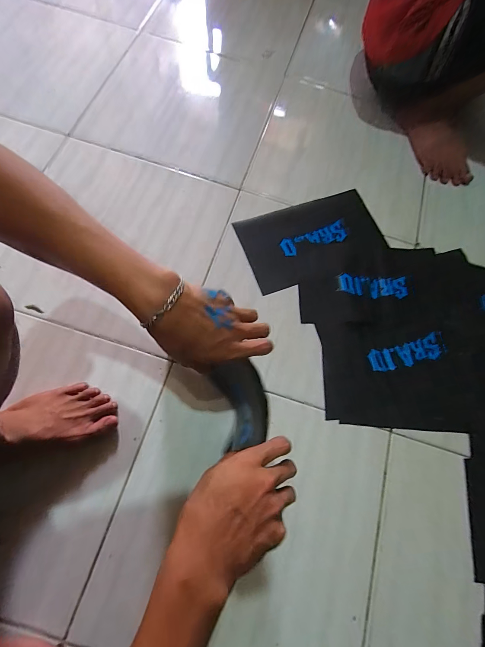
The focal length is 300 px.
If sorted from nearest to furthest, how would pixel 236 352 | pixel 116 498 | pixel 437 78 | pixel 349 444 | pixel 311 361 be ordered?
1. pixel 236 352
2. pixel 116 498
3. pixel 349 444
4. pixel 311 361
5. pixel 437 78

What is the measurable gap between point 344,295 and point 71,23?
93.4cm

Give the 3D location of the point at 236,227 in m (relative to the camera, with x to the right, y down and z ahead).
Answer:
(-0.012, -0.194, 0.613)

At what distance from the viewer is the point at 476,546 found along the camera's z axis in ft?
1.58

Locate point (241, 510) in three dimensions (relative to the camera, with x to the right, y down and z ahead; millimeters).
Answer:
(-1, 154, 249)

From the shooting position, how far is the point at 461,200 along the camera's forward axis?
0.68m

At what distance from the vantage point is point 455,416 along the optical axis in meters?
0.53

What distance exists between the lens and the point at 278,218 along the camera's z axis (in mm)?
635

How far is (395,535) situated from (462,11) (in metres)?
0.88

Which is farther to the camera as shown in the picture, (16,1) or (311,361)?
(16,1)

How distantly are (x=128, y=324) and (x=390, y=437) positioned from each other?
491 millimetres

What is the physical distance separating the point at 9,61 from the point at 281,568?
3.979 feet

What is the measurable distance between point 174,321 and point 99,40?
2.974ft

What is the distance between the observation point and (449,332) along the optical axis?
57.0 centimetres

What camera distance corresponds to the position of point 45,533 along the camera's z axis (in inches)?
17.09

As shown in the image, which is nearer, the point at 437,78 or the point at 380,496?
the point at 380,496

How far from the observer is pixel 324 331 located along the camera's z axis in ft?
1.87

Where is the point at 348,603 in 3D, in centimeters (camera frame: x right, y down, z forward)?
(14.9, 39.2, 42.6)

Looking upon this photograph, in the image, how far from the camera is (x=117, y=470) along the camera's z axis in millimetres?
469

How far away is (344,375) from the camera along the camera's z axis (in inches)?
21.57

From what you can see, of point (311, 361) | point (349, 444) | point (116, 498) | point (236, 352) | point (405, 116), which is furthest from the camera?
point (405, 116)

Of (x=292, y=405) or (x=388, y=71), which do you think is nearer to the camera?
(x=292, y=405)

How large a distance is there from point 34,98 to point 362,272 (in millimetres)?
910
